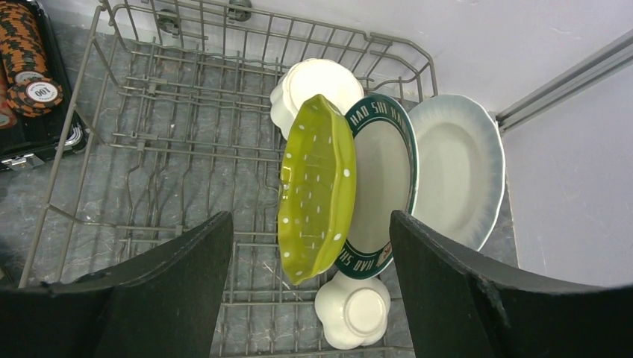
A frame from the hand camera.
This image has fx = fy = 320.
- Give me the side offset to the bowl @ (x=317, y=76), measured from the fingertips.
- Right by 0.2 in
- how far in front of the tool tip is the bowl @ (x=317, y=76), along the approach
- Around 12.2 in
